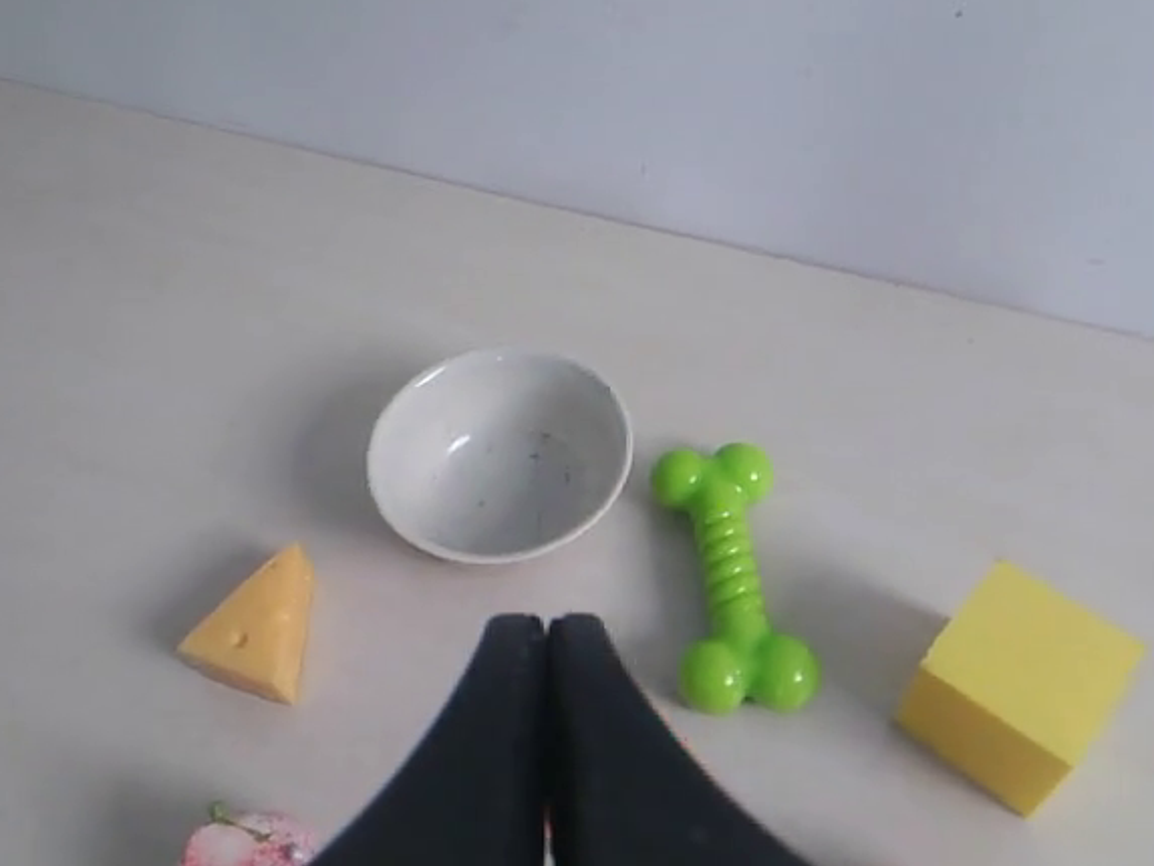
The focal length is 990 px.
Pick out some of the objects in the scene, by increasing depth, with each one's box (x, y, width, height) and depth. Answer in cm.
- yellow cube: [896, 562, 248, 254]; 37.3 cm
- green bone toy: [651, 443, 169, 270]; 42.2 cm
- orange cheese wedge: [177, 544, 137, 161]; 44.2 cm
- white bowl: [367, 350, 265, 214]; 51.8 cm

